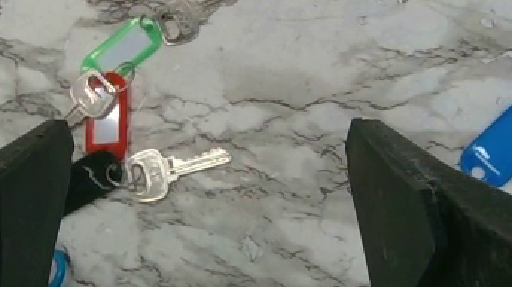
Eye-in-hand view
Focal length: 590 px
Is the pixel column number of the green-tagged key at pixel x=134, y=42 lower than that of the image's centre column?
yes
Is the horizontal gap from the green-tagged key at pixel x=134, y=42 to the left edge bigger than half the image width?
no
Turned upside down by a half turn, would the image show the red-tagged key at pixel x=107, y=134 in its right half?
yes
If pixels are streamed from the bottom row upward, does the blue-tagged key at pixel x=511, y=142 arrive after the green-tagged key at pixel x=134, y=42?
no
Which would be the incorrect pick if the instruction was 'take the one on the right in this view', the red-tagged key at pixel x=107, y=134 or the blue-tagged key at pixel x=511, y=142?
the red-tagged key
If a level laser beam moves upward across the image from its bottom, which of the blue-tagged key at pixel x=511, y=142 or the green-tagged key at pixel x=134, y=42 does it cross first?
the blue-tagged key
